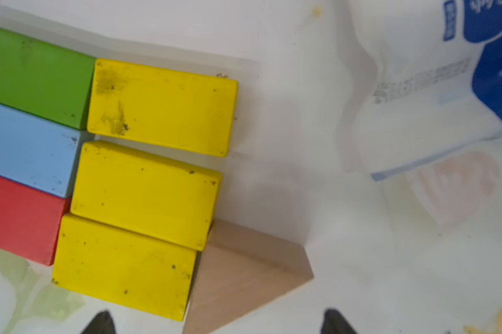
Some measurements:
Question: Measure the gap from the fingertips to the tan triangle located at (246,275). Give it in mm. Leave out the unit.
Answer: 38

